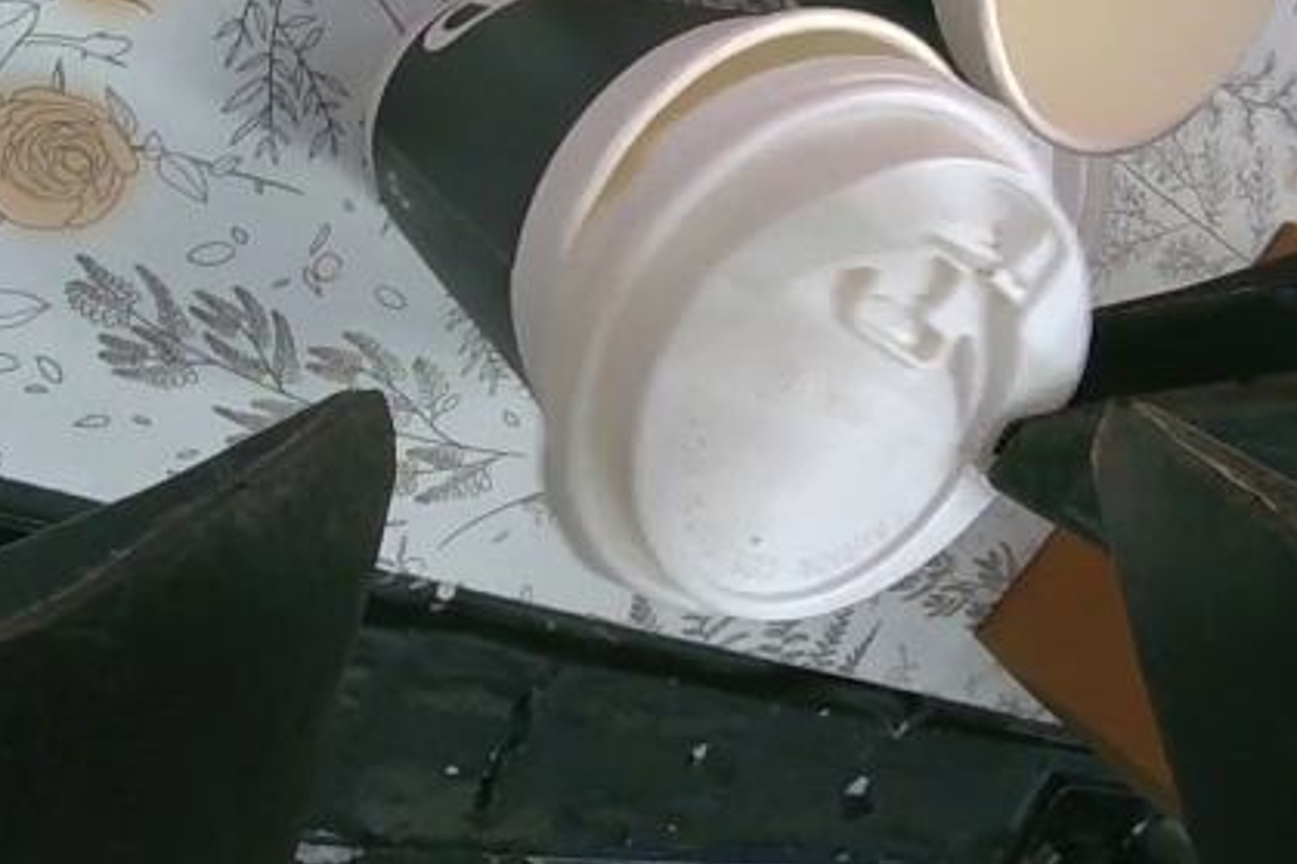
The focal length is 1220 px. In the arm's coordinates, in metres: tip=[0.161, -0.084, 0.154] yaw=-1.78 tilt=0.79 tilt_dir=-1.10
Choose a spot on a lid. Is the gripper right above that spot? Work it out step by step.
Lid: at (812, 345)
Spot straight below the gripper: (688, 389)
Gap right in the picture ≈ 0.019 m
Gap up in the picture ≈ 0.001 m
Picture right, in the arm's axes = (cos(yaw), sin(yaw)) = (cos(-1.78), sin(-1.78)) = (-0.208, -0.978)
Picture up, in the arm's axes = (-sin(yaw), cos(yaw)) = (0.978, -0.208)
Move = gap right × picture right + gap up × picture up = 0.019 × (-0.208, -0.978) + 0.001 × (0.978, -0.208) = (-0.003, -0.019) m
Target = tip + move = (0.161, -0.084) + (-0.003, -0.019) = (0.158, -0.103) m
Distance to move = √((-0.003)² + (-0.019)²) = 0.019 m
Lined up (within 0.02 m)? 0.019 < 0.02, so yes
